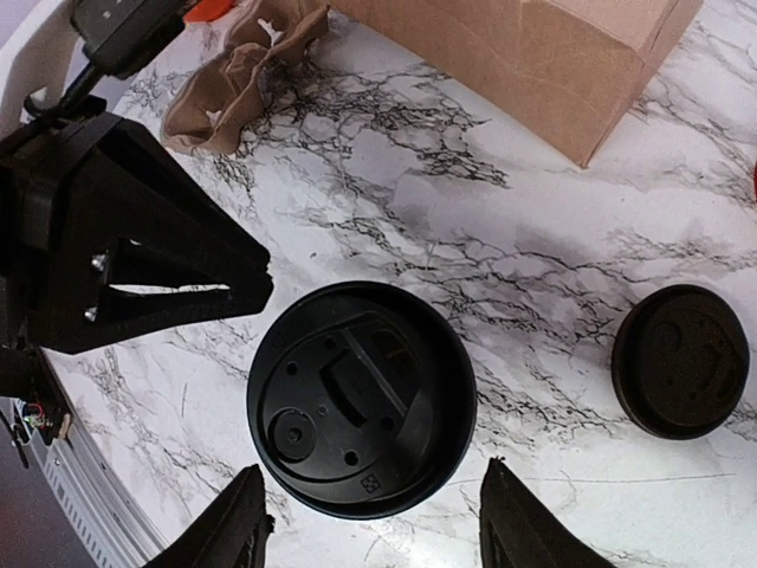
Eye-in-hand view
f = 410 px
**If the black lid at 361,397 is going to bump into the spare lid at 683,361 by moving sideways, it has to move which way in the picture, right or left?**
Right.

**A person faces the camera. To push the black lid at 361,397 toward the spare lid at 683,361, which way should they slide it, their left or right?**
Left.

